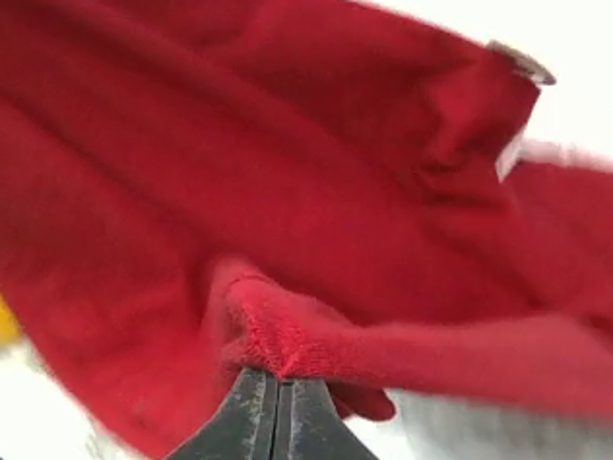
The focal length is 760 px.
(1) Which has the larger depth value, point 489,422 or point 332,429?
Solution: point 489,422
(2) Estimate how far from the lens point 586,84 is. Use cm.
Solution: roughly 63.9cm
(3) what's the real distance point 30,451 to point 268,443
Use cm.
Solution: roughly 62.4cm
